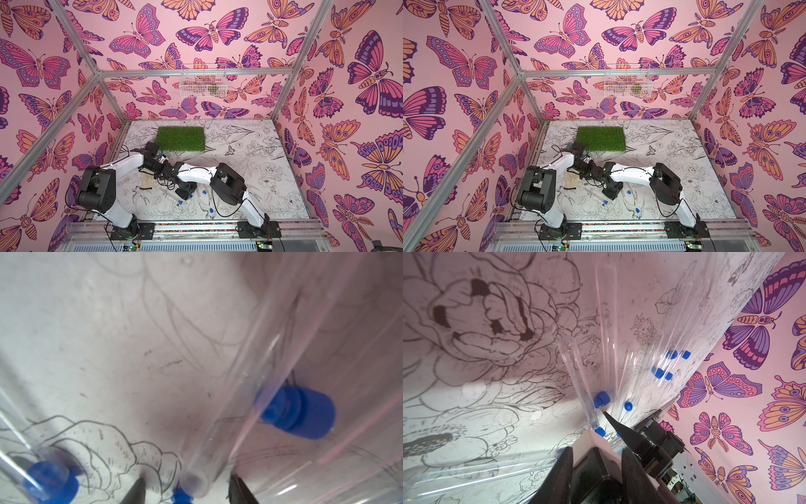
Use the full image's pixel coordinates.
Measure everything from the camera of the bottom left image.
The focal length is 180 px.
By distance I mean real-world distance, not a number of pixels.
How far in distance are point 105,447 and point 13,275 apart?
6.2 centimetres

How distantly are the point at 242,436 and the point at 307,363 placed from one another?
0.037 metres

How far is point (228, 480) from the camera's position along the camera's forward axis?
0.097 meters

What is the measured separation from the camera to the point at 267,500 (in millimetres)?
111

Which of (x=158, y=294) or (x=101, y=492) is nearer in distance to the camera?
(x=158, y=294)

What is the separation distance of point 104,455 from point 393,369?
0.117 metres

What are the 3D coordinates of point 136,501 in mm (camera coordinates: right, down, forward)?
(-28, 49, 74)

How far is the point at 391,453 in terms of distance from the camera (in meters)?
0.094

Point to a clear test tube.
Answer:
(239, 384)

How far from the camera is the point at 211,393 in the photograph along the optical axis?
67 mm

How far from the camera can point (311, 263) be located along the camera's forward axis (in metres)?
0.049

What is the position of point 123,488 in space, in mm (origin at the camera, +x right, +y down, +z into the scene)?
(-42, 56, 94)

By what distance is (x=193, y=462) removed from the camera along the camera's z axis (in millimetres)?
86

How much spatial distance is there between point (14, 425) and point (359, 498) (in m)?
0.185

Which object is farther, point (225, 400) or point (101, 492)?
point (101, 492)

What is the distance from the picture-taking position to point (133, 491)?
0.079m

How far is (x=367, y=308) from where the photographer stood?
56mm

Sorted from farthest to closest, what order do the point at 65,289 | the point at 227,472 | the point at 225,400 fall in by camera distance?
the point at 227,472 → the point at 225,400 → the point at 65,289
